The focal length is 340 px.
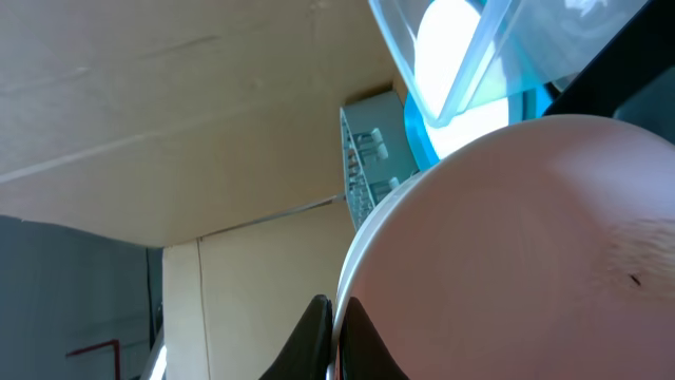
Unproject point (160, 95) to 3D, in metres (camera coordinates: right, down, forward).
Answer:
(-0.251, -0.134, 0.491)

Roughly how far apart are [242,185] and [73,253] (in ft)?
8.10

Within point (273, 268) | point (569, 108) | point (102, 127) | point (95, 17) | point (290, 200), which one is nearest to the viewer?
point (569, 108)

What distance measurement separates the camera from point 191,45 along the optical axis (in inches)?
16.85

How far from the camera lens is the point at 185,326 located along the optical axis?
1.14 m

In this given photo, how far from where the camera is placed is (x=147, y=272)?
2.80 metres

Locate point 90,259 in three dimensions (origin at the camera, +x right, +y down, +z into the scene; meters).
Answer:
(-1.891, 0.548, 2.626)

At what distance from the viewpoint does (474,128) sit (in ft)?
1.17

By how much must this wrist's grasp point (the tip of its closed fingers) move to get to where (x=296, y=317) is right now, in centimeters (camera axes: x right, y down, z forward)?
(-12.5, 39.2, 104.0)

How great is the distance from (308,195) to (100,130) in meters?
0.66

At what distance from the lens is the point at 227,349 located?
1.10 meters

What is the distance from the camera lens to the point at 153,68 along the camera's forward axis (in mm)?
444

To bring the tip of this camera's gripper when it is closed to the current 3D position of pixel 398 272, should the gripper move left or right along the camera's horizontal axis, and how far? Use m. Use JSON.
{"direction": "right", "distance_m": 0.022}

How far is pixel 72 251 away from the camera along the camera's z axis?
2.55 metres

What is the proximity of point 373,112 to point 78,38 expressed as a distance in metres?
0.42

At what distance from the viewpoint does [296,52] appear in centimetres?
48.9

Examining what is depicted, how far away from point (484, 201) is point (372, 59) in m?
0.48

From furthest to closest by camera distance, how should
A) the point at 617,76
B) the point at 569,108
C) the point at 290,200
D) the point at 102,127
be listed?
the point at 290,200 > the point at 102,127 > the point at 569,108 > the point at 617,76

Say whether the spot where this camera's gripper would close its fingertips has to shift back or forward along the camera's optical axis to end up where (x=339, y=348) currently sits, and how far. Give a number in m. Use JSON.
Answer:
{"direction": "back", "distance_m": 0.017}

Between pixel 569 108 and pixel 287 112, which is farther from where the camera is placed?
pixel 287 112

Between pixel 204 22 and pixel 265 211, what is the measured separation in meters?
0.78

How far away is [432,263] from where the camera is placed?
122 mm

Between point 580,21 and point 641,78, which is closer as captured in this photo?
point 641,78

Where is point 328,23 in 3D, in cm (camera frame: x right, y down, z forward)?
(-0.8, -22.1, 45.9)

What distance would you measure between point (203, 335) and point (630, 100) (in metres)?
1.23

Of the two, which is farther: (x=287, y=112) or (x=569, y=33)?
(x=287, y=112)

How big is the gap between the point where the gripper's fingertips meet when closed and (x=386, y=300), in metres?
0.03
